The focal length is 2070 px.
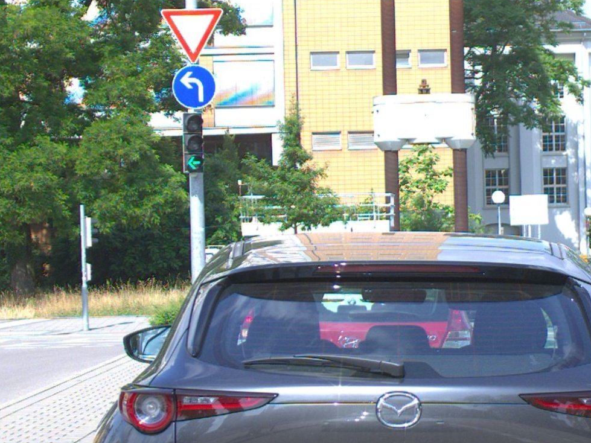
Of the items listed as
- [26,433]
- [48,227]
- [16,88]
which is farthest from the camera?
[48,227]

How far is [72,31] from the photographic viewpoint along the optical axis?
65858mm

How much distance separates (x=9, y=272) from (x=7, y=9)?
1549cm

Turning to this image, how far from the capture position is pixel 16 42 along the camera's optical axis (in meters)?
65.3

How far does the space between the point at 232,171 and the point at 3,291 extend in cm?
1041

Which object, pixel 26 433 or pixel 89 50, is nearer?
pixel 26 433

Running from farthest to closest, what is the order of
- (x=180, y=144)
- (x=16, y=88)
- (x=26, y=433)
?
1. (x=180, y=144)
2. (x=16, y=88)
3. (x=26, y=433)

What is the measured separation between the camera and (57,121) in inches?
2648

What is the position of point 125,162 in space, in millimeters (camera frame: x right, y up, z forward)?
(-5496, 1901, 67202)

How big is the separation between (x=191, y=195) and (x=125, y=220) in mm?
2430

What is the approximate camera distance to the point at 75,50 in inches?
2619

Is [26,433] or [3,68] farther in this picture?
[3,68]

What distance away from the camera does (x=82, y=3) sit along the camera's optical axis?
67.3 metres

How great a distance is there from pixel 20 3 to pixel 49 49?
240cm

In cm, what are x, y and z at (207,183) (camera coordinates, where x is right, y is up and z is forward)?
(-317, 136, 7467)

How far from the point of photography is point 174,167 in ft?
227

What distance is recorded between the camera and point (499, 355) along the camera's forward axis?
612cm

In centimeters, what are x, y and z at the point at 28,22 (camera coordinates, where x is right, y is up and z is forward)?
(-831, 616, 6511)

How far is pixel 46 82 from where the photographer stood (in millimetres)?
66486

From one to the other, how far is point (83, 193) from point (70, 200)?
549 mm

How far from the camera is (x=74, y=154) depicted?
2596 inches

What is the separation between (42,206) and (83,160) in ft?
6.35

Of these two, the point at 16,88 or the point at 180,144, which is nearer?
the point at 16,88
